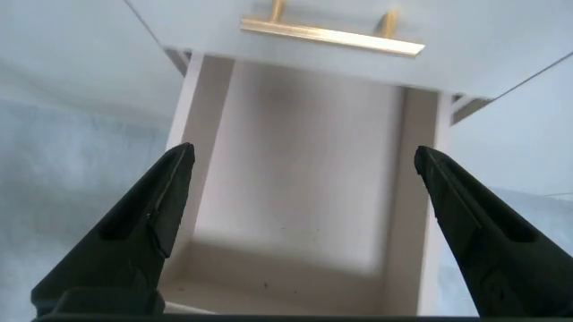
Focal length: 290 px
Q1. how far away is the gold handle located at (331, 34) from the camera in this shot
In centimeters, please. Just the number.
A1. 26.1

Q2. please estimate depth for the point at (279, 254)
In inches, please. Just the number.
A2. 18.9

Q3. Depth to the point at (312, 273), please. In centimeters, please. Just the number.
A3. 47.4

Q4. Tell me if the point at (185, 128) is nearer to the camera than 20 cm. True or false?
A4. false

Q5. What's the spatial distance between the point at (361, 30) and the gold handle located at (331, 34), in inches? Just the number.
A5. 1.1

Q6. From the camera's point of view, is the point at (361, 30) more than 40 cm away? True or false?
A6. false

